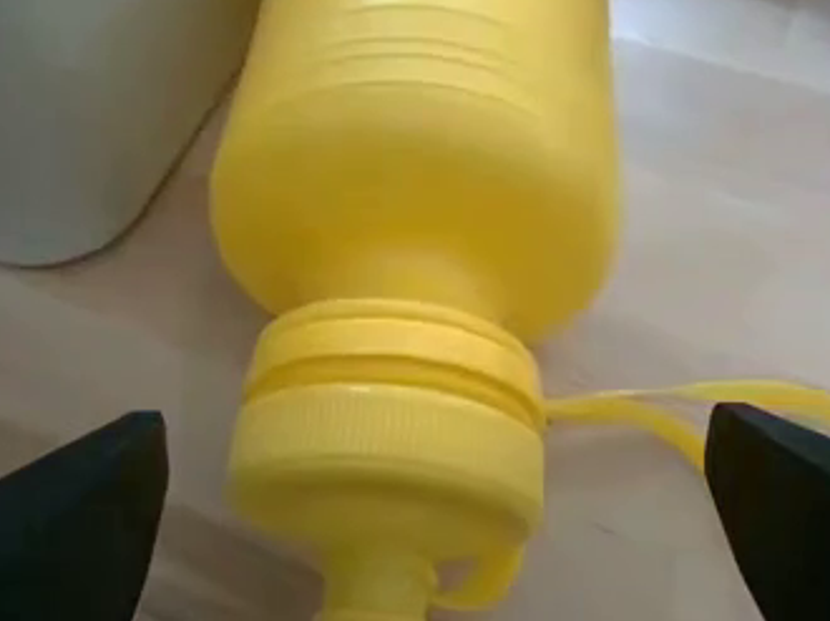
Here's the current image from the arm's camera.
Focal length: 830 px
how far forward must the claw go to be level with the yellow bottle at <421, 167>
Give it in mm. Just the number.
24
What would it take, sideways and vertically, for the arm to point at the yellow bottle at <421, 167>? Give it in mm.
left 5, up 33
